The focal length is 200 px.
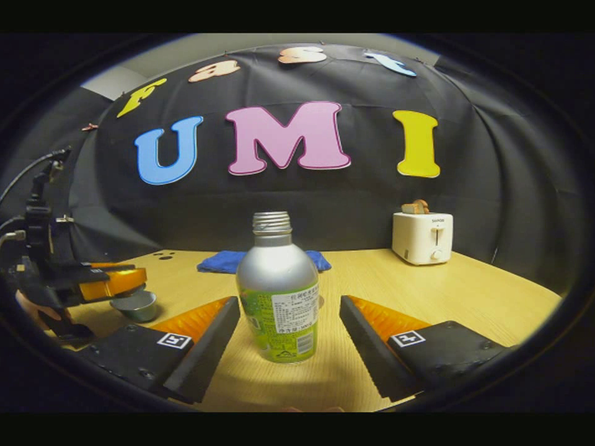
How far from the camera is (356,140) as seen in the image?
0.530 meters

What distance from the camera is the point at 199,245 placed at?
65.9 cm

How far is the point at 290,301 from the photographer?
0.431ft

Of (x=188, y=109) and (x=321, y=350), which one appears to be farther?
(x=188, y=109)

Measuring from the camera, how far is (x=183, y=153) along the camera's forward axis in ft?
1.804

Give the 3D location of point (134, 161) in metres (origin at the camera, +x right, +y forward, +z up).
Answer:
(-0.598, 0.507, 0.266)

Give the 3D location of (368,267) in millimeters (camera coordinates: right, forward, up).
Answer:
(186, 476, -129)

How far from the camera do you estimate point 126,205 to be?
0.515 metres

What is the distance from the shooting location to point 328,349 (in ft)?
0.593

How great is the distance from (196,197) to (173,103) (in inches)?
17.65

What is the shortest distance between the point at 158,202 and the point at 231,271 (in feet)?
1.442

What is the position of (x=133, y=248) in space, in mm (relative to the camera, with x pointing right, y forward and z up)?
(-634, 560, -106)

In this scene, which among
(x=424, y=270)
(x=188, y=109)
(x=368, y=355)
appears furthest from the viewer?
(x=188, y=109)

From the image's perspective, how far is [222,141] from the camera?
549 mm

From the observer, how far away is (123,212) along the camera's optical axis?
1.682 feet

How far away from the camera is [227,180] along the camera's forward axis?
1.915 feet

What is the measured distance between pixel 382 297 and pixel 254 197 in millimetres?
474

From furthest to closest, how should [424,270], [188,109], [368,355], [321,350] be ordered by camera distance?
[188,109]
[424,270]
[321,350]
[368,355]

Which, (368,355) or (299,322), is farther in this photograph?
(299,322)

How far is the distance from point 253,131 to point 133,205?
529 mm

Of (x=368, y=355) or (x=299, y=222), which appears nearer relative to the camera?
(x=368, y=355)

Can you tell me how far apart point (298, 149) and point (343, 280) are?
0.424 meters

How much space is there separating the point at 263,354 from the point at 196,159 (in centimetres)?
64.5
